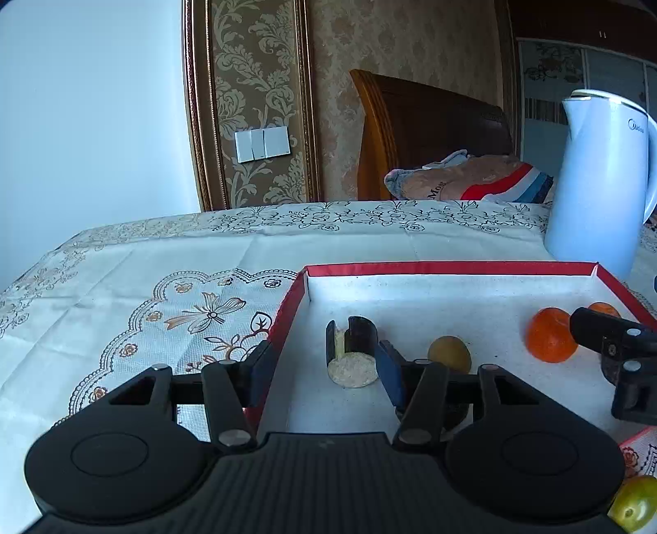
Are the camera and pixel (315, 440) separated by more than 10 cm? No
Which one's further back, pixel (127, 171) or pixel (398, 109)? Pixel (398, 109)
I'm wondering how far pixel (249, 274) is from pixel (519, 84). About 364.3 cm
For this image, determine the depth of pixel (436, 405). About 7.2 cm
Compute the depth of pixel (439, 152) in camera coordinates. About 130.5 cm
